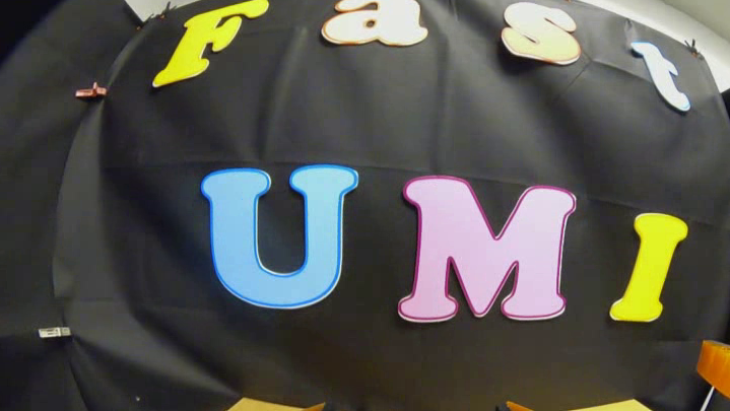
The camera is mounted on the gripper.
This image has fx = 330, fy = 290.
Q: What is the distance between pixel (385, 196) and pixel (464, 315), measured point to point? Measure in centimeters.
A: I'd say 30.8 centimeters.
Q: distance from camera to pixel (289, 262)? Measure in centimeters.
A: Pixel (289, 262) sits about 61.5 centimeters away.
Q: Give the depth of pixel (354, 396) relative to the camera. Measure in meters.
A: I'd say 0.623 meters.
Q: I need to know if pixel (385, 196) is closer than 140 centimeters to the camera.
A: Yes.
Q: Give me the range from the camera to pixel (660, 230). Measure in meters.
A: Depth: 0.517 meters.
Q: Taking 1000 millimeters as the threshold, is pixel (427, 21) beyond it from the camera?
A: No.
